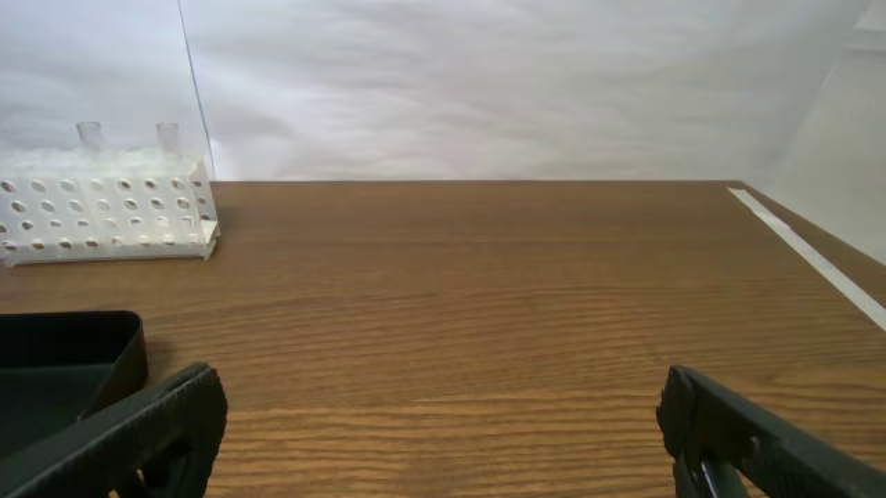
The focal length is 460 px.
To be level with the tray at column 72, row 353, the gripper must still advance 16.8 centimetres.
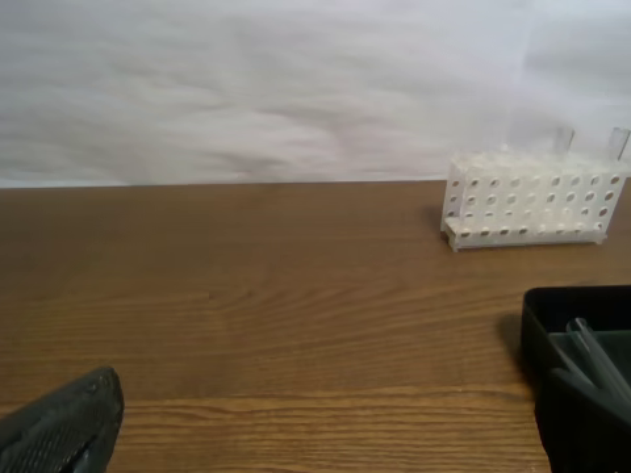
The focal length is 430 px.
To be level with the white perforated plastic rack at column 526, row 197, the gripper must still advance 35.9 centimetres.
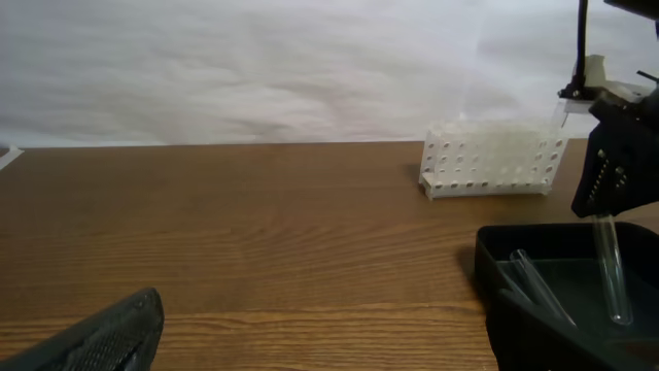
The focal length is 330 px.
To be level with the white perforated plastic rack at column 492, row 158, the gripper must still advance 36.2 centimetres.
